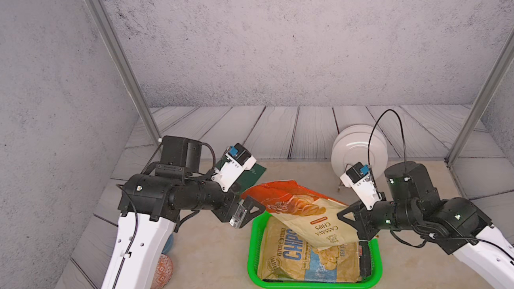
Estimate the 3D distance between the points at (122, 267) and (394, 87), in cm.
95.2
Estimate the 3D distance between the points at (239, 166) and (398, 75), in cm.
69.0
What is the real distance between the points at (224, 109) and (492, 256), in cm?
92.5
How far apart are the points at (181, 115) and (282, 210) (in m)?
0.637
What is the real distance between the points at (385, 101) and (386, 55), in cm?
17.0
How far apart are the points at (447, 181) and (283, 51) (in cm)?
79.5
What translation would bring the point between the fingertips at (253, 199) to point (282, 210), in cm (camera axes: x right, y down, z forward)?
6.3, 2.7, 3.6
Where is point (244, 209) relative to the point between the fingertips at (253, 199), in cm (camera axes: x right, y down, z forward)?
-0.5, 1.3, -10.1
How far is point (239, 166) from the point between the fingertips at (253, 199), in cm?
11.7
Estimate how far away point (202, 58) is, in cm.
94.5
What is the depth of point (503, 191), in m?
0.973
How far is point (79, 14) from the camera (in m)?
0.774
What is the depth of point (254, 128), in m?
1.154
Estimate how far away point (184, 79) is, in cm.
100.1
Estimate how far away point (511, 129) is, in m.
0.934
